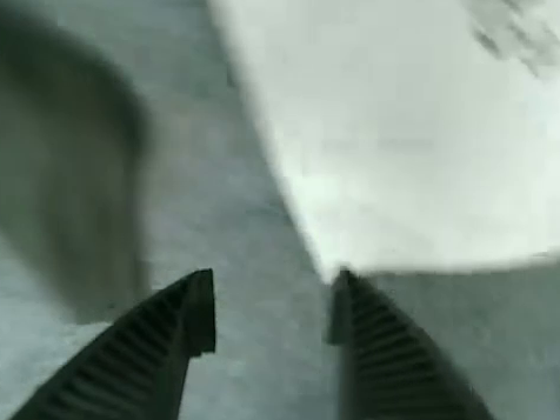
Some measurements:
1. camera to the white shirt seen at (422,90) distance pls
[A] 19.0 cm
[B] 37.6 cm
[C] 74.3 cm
[A]
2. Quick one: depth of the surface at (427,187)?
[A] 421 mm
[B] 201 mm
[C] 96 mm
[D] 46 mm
[B]
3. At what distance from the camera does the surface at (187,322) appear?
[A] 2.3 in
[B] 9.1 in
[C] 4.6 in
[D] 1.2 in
[C]
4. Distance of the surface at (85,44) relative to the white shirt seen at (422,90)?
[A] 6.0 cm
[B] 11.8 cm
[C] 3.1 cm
[B]
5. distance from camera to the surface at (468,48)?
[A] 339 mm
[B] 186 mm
[B]
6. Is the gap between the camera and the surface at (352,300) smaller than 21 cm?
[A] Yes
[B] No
[A]
